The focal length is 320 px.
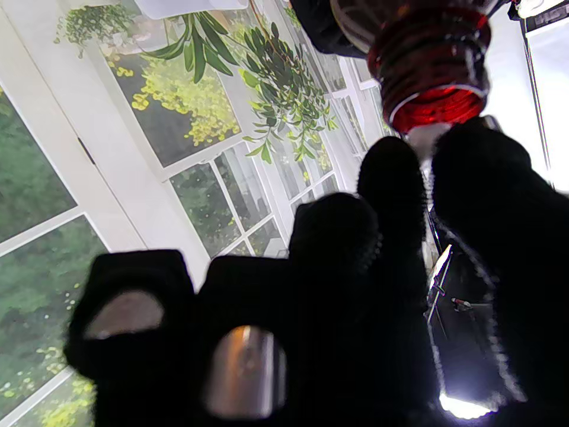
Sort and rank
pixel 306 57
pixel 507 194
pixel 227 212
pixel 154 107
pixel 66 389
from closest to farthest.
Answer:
pixel 507 194, pixel 66 389, pixel 154 107, pixel 227 212, pixel 306 57

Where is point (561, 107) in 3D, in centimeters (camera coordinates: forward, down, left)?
(220.8, -74.3, -193.1)

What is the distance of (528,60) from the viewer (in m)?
2.188

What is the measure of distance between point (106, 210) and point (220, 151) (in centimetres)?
22.7

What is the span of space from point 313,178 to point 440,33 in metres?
0.755

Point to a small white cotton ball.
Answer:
(422, 141)

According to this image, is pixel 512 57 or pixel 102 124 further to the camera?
pixel 512 57

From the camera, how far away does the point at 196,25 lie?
1.898 ft

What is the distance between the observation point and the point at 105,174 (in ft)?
1.503

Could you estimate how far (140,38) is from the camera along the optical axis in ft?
1.632

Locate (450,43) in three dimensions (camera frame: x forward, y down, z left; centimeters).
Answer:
(7.9, -4.2, -4.1)

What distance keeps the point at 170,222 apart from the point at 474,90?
1.669 feet

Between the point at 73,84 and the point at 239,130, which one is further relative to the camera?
the point at 239,130

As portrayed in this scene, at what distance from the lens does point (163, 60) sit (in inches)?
20.66

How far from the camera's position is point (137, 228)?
49.1 cm

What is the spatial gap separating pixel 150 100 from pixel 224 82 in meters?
0.167

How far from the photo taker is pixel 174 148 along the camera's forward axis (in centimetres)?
53.7

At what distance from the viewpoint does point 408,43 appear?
0.270 feet
